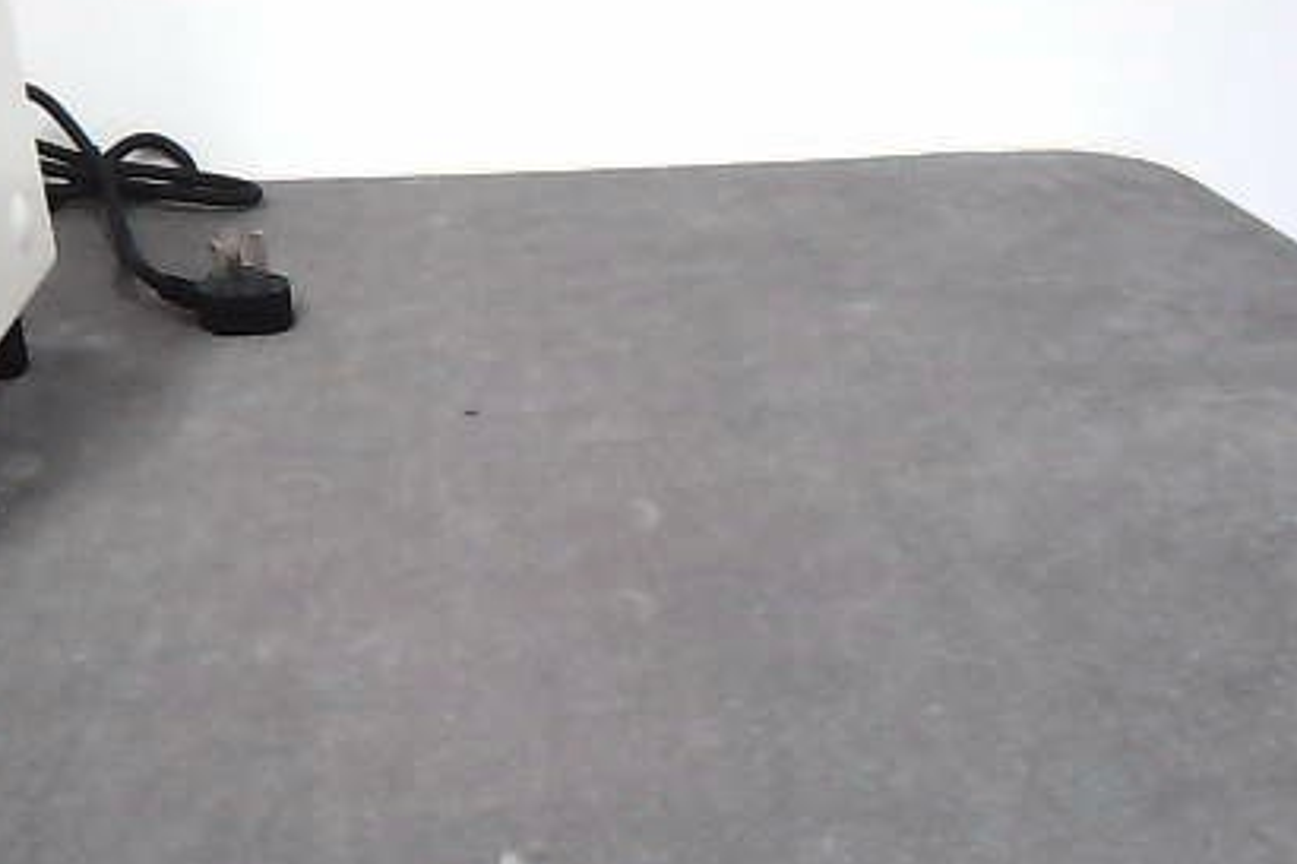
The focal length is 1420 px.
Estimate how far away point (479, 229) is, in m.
0.67
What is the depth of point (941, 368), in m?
0.53
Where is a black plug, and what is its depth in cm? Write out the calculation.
Location: (245, 299)
Edge pixels: (200, 283), (289, 283)
Span in pixels = 289 - 200 = 89 px
True span ≈ 3.5 cm
Depth = focal length * true span / span in pixels = 1420 * 3.5 / 89 = 55.8 cm
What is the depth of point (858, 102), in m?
0.72
